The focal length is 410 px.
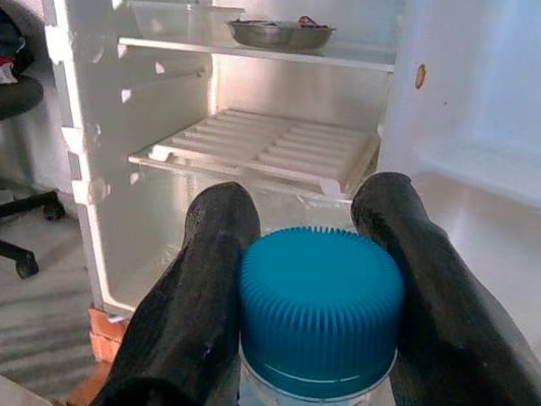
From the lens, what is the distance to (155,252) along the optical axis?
732 millimetres

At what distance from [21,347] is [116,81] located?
65.1 cm

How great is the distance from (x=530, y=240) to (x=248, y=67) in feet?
1.979

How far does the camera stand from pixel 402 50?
236mm

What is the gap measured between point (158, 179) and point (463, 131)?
0.514 meters

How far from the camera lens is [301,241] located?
7.8 centimetres

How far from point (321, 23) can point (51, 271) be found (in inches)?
36.19

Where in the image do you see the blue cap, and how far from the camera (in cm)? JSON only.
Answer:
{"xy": [322, 313], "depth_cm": 6.3}

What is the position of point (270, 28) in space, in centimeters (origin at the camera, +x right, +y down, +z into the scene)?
(-0.1, -22.4, 51.6)

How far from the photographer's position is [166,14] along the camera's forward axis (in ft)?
1.832

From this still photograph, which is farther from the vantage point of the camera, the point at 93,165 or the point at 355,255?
the point at 93,165

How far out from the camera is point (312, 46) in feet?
1.748

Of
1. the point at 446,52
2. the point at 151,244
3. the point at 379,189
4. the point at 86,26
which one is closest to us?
the point at 379,189

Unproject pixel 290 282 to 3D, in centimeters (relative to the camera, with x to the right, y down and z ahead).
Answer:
(0.3, 1.3, 6.8)

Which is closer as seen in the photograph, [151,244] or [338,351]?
[338,351]

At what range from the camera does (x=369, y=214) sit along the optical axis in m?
0.090

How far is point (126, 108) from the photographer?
59.7 cm

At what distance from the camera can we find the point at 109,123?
0.574 metres
